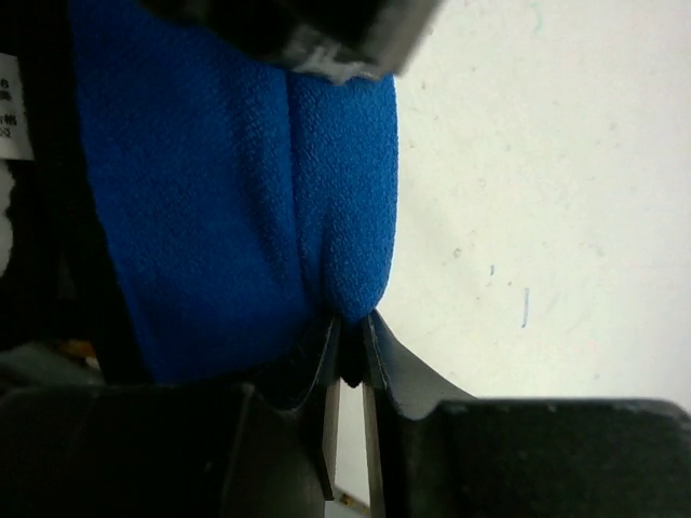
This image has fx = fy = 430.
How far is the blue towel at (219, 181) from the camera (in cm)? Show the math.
Physical span ≈ 8.5 cm
Edges: (93, 194), (397, 164)
Span in the image = √((397 − 93)² + (194 − 164)²) = 305 px
Distance from the camera = focal length × physical span ÷ span in the image = 430 × 8.5 ÷ 305 = 12.0 cm
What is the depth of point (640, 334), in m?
0.369
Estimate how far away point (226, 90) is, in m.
0.110
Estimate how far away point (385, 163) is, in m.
0.130
